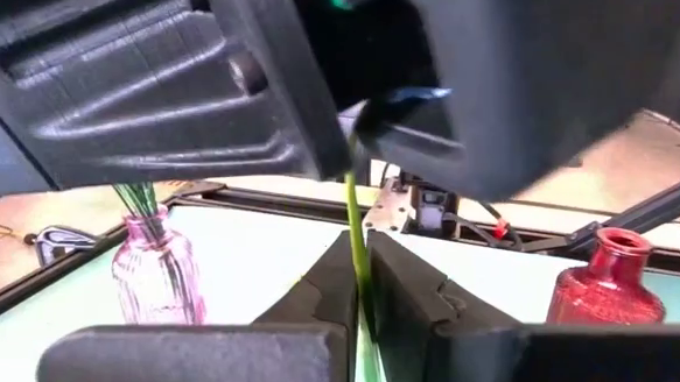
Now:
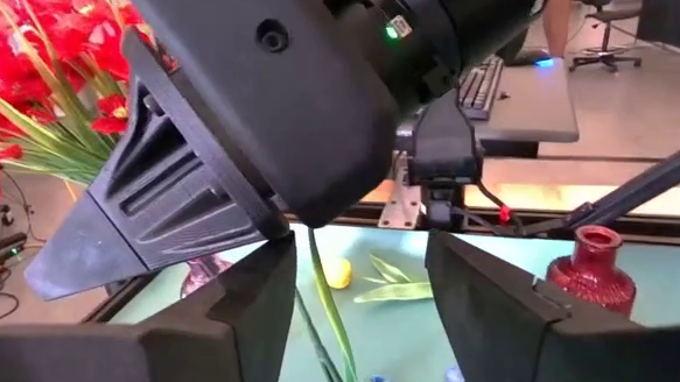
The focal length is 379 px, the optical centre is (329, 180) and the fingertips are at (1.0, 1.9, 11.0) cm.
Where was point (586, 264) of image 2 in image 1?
[608, 271]
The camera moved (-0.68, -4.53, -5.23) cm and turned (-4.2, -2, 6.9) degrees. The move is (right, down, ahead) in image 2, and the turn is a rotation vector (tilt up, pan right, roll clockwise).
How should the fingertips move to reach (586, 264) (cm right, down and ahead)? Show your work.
Match in image 1: (608, 271)
Lens distortion: small
With the camera's turn undone = (608, 271) rotated by (4.2, 2, -6.9) degrees = (633, 209)
Disparity in y = 209 - 264 = -55 px
Pixels from centre = 209 - 180 = 29 px
Depth = (focal length * move down - pixels from centre * move ahead) / disparity = (379 * (-4.53) - 29 * (-5.23)) / (-55) = (-1716.87 - (-151.67)) / (-55) = -1565.2 / (-55) = 28.5 cm
Right of the camera ≈ 19.5 cm
Down from the camera ≈ 6.4 cm
Offset = (right, down, depth) - fingertips = (19.5, 6.4, 28.5) - (1.0, 1.9, 11.0) = (18.5, 4.5, 17.5) cm
Between the fingers? no
